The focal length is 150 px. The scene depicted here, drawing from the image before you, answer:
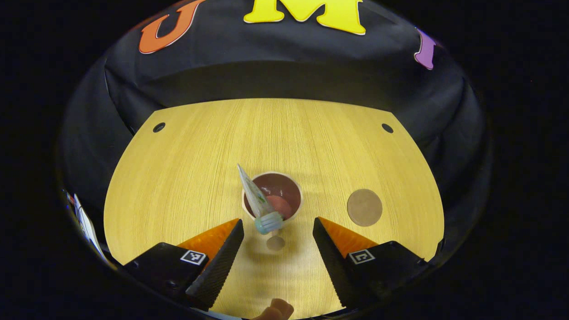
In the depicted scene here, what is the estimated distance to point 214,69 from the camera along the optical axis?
0.335 meters

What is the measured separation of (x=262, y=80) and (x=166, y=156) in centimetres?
38.2

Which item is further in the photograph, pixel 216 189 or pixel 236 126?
pixel 236 126

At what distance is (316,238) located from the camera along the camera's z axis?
13.2 cm

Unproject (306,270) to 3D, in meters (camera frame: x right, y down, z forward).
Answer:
(0.037, 0.205, 0.171)

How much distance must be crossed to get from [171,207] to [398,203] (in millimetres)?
498

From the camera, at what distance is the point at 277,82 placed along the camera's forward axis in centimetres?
41.1

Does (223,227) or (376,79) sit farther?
(376,79)

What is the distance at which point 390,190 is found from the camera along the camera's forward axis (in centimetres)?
27.1

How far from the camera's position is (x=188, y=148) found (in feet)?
1.009

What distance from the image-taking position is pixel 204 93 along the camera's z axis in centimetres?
41.0

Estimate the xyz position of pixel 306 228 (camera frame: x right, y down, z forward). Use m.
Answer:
(0.038, 0.131, 0.221)

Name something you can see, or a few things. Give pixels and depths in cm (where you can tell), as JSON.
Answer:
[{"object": "coaster", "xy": [364, 207], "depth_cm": 24.8}, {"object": "toothbrush", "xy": [267, 222]}, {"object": "cup", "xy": [295, 184]}]

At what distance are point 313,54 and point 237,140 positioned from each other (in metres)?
0.366

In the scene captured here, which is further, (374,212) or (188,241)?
(374,212)

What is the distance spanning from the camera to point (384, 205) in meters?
0.249

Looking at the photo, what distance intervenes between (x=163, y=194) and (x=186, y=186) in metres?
0.066

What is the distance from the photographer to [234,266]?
0.544 ft
